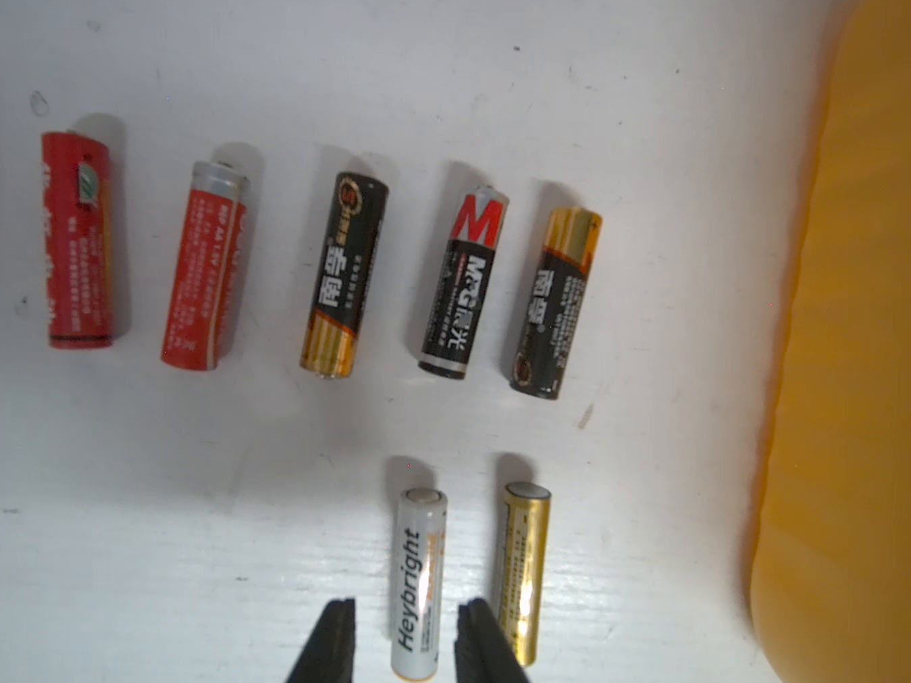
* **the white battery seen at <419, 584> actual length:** 0.052m
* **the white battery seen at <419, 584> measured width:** 0.014m
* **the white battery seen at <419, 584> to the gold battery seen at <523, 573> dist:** 0.030m
